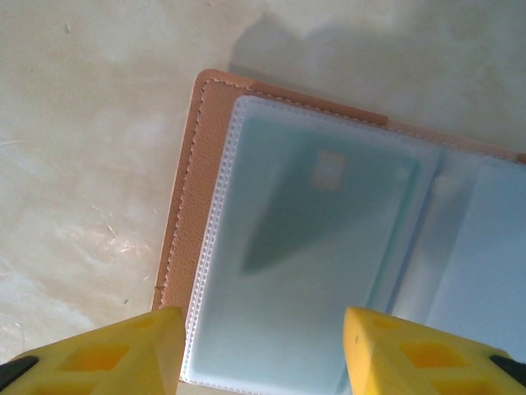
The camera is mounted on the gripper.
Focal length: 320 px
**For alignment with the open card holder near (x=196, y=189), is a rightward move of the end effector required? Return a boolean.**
False

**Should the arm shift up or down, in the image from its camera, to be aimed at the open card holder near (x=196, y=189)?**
up

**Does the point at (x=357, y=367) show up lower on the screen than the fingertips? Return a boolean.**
True

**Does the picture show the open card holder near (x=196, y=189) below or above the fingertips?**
Above

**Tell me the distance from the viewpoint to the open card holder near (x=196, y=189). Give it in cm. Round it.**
10

